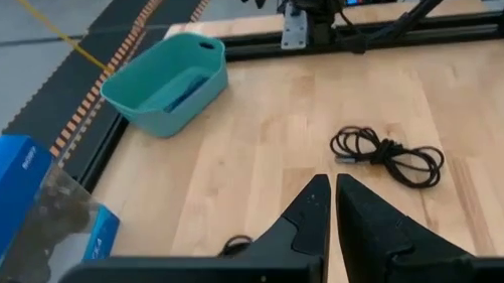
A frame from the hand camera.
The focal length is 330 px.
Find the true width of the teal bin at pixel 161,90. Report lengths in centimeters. 21.4 cm.
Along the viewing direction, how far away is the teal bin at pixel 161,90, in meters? 0.638 m.
